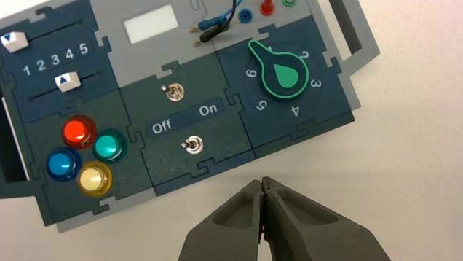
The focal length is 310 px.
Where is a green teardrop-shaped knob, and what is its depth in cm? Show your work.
Position in the image: (283, 65)
Edge pixels: (268, 92), (282, 52)
Span in the image = √((282 - 268)² + (92 - 52)²) = 42 px
Real span ≈ 3.8 cm
Depth = focal length × real span / span in the image = 310 × 3.8 / 42 = 28.0 cm
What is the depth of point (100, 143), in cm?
28.1
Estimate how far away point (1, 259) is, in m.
0.37
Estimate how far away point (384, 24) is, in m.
0.38
